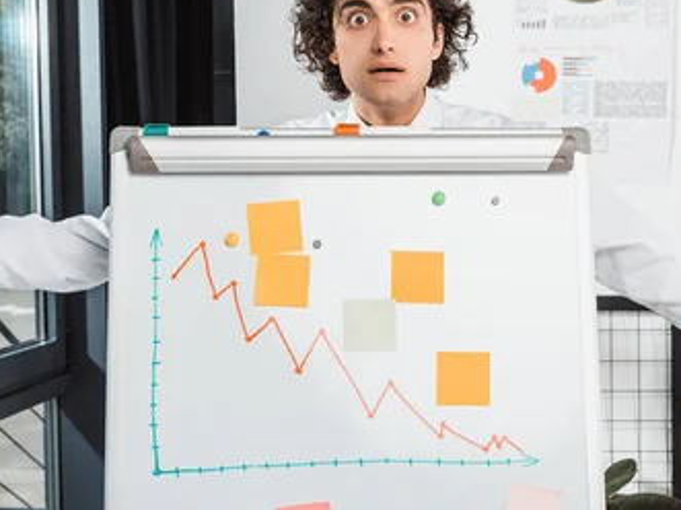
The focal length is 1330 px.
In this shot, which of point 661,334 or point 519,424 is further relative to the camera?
point 661,334

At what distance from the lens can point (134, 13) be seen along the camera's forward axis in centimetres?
294

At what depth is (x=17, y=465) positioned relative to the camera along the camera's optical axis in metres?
2.84

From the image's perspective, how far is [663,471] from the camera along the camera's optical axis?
3.22 metres

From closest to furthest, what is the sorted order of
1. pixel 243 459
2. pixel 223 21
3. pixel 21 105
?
pixel 243 459
pixel 21 105
pixel 223 21

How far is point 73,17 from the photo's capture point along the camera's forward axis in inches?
115

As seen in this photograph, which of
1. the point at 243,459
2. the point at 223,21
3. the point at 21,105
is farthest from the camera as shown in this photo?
the point at 223,21

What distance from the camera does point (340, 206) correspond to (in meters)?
1.76

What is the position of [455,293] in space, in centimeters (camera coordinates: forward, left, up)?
(174, -15, -5)

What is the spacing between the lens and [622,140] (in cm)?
322

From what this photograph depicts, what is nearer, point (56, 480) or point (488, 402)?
point (488, 402)

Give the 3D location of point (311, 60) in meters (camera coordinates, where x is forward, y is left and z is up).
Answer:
(2.41, 0.05, 0.35)

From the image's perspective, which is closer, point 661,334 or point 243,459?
point 243,459

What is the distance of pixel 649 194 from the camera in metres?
3.22

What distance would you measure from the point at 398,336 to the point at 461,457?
178 mm

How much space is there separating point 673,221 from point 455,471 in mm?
1680

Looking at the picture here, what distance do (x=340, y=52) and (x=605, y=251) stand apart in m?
0.52

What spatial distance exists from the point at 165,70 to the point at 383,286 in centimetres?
146

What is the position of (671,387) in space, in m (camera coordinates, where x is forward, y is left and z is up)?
(3.19, -0.80, -0.32)

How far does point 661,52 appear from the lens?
3209mm

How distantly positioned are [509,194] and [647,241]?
347 millimetres

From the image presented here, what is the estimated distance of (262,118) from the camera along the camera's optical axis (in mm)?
3358

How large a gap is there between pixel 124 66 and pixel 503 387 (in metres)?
1.53
